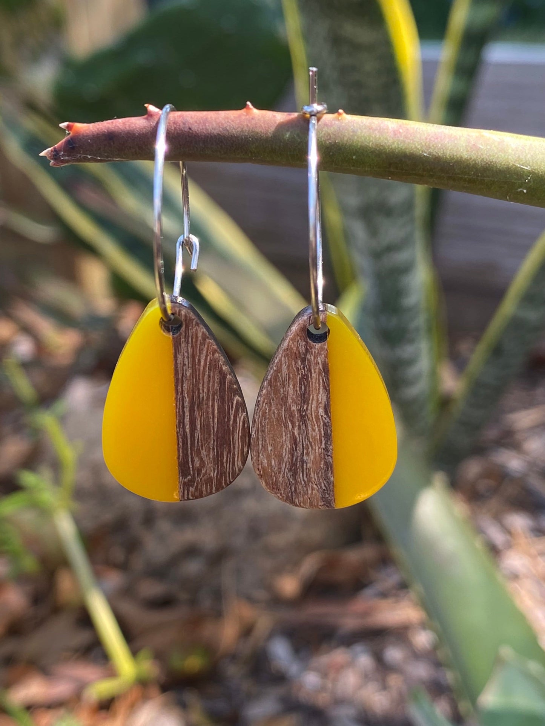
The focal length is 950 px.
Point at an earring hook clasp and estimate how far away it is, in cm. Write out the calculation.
Position in the image: (313, 198)
Edge pixels: (311, 68), (317, 329)
Apparent size = sqrt((317 - 311)**2 + (329 - 68)**2) = 261 px
Actual size ~ 2.9 cm
Distance = focal length * actual size / apparent size = 950 * 2.9 / 261 = 10.6 cm
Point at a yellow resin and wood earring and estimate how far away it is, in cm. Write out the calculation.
Position in the image: (320, 395)
Edge pixels: (313, 68), (324, 507)
Apparent size = sqrt((324 - 313)**2 + (507 - 68)**2) = 439 px
Actual size ~ 5.6 cm
Distance = focal length * actual size / apparent size = 950 * 5.6 / 439 = 12.1 cm
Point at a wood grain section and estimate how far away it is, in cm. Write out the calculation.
Position in the image: (206, 409)
Edge pixels: (189, 303), (214, 492)
Apparent size = sqrt((214 - 189)**2 + (492 - 303)**2) = 191 px
Actual size ~ 2.5 cm
Distance = focal length * actual size / apparent size = 950 * 2.5 / 191 = 12.4 cm
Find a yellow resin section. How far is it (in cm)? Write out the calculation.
Position in the image: (143, 413)
Edge pixels: (142, 496), (152, 301)
Apparent size = sqrt((152 - 142)**2 + (496 - 301)**2) = 195 px
Actual size ~ 2.5 cm
Distance = focal length * actual size / apparent size = 950 * 2.5 / 195 = 12.2 cm
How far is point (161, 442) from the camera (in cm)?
12.4
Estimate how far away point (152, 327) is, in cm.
11.9
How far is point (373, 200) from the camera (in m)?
0.18
